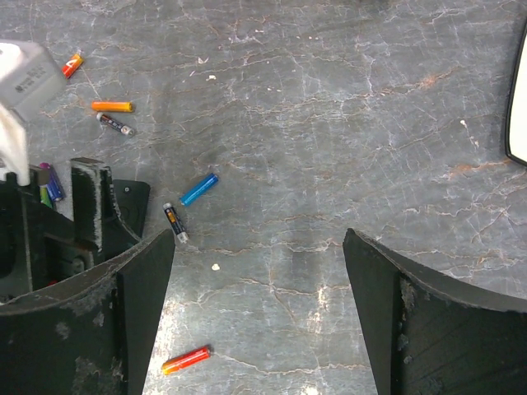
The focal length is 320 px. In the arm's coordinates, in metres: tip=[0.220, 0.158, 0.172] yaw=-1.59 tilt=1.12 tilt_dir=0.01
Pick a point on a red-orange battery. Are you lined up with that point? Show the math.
Red-orange battery: pixel (176, 364)
Where the gripper would land if it went straight down: (271, 257)
Offset right in the picture: about -0.086 m
Offset up in the picture: about -0.093 m
Picture right, in the arm's axes = (cos(yaw), sin(yaw)) = (cos(-1.59), sin(-1.59)) = (-0.019, -1.000)
Picture up, in the arm's axes = (-sin(yaw), cos(yaw)) = (1.000, -0.019)
Move = offset right * picture right + offset up * picture up = -0.086 * (-0.019, -1.000) + (-0.093) * (1.000, -0.019) = (-0.091, 0.088) m
Goal = tip + move = (0.220, 0.158) + (-0.091, 0.088) = (0.129, 0.246) m
Distance to move = sqrt((-0.091)^2 + 0.088^2) = 0.127 m
Lined up (within 0.02 m)? 0.127 >= 0.02, so no
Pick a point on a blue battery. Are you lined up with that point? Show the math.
Blue battery: pixel (211, 180)
Where the gripper would land if it went straight down: (271, 257)
Offset right in the picture: about -0.057 m
Offset up in the picture: about 0.074 m
Picture right, in the arm's axes = (cos(yaw), sin(yaw)) = (cos(-1.59), sin(-1.59)) = (-0.019, -1.000)
Picture up, in the arm's axes = (-sin(yaw), cos(yaw)) = (1.000, -0.019)
Move = offset right * picture right + offset up * picture up = -0.057 * (-0.019, -1.000) + 0.074 * (1.000, -0.019) = (0.075, 0.056) m
Goal = tip + move = (0.220, 0.158) + (0.075, 0.056) = (0.295, 0.214) m
Distance to move = sqrt(0.075^2 + 0.056^2) = 0.094 m
Lined up (within 0.02 m)? 0.094 >= 0.02, so no
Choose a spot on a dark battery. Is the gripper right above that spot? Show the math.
Dark battery: pixel (174, 218)
Where the gripper would land if it went straight down: (271, 257)
Offset right in the picture: about -0.092 m
Offset up in the picture: about 0.037 m
Picture right, in the arm's axes = (cos(yaw), sin(yaw)) = (cos(-1.59), sin(-1.59)) = (-0.019, -1.000)
Picture up, in the arm's axes = (-sin(yaw), cos(yaw)) = (1.000, -0.019)
Move = offset right * picture right + offset up * picture up = -0.092 * (-0.019, -1.000) + 0.037 * (1.000, -0.019) = (0.039, 0.091) m
Goal = tip + move = (0.220, 0.158) + (0.039, 0.091) = (0.259, 0.249) m
Distance to move = sqrt(0.039^2 + 0.091^2) = 0.099 m
Lined up (within 0.02 m)? 0.099 >= 0.02, so no
